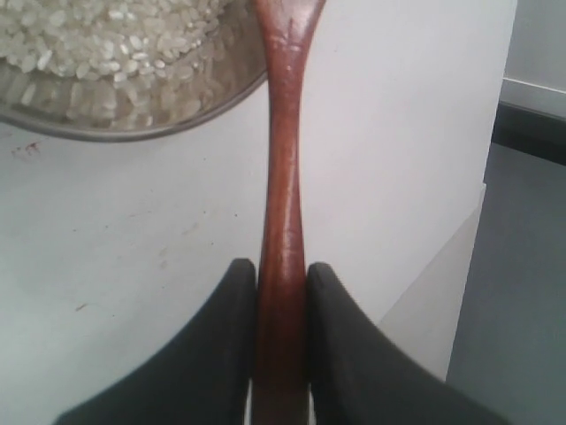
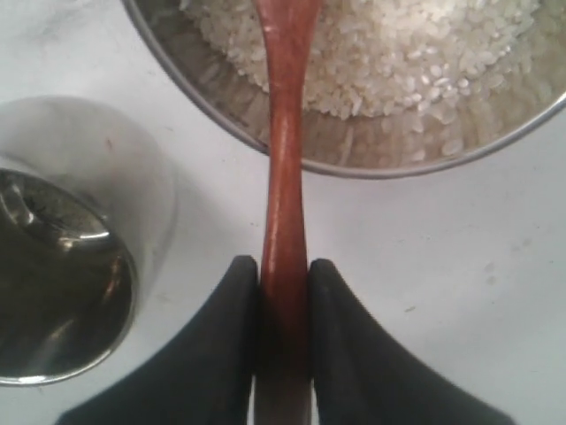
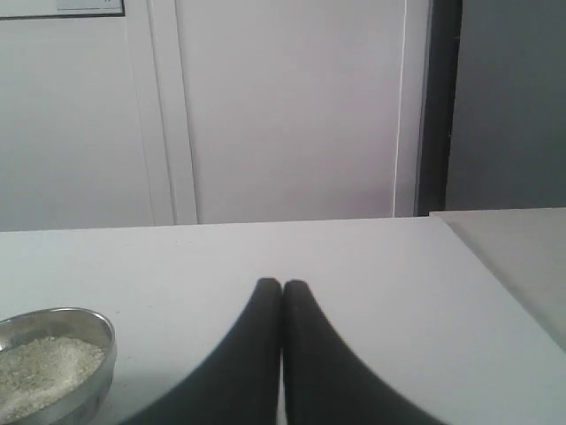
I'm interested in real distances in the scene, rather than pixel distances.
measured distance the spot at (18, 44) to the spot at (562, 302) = 116.6cm
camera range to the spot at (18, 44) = 102.1cm
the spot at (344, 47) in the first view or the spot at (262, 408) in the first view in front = the spot at (262, 408) in the first view
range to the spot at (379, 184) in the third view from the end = 36.5cm
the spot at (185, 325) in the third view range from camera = 48.1cm
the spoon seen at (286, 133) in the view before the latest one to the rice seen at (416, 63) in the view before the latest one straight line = 5.9cm
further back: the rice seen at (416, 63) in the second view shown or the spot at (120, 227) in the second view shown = the rice seen at (416, 63) in the second view shown
